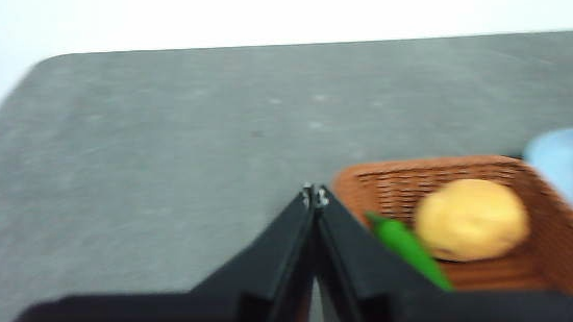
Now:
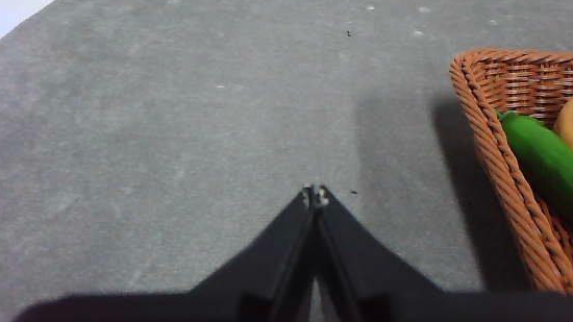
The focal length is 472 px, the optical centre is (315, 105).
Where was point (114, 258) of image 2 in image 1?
out of view
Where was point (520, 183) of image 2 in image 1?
hidden
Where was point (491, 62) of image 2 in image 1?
[364, 175]
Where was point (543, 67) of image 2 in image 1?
[403, 174]
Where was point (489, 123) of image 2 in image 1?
hidden
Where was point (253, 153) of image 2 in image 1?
[184, 280]
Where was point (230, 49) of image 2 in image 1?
[154, 168]
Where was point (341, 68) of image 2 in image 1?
[252, 174]
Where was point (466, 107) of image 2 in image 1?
hidden
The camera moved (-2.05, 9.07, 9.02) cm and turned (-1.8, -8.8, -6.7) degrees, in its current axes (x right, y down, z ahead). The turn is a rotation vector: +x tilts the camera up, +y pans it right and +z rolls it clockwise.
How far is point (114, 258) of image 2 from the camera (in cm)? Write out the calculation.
In image 1: out of view, so can't triangulate
Depth by eye ≈ 25.1 cm
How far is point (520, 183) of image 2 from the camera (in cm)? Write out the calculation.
In image 1: hidden, so can't triangulate
Depth by eye ≈ 23.0 cm
